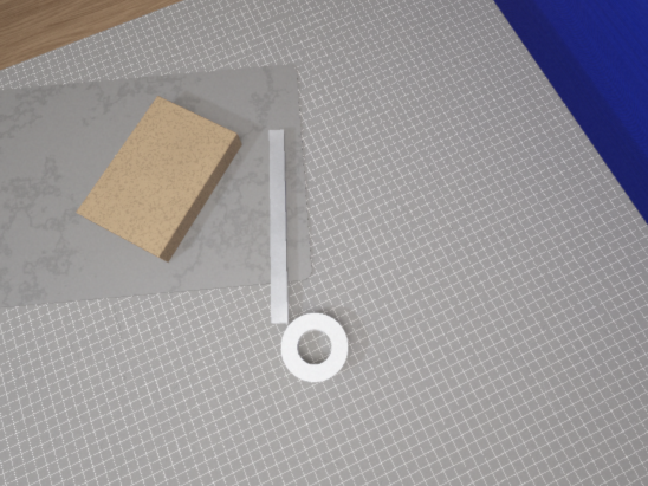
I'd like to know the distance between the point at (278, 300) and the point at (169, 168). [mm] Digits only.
171
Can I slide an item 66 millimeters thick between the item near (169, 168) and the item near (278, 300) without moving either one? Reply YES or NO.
NO
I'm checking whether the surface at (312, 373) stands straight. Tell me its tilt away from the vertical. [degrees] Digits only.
90
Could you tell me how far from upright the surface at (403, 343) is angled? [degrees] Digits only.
90
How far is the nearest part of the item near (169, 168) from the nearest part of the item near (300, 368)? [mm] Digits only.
138
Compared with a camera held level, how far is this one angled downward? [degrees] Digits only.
75
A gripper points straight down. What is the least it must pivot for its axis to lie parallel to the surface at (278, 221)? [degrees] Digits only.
88
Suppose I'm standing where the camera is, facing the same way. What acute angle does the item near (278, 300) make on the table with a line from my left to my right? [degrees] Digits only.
88
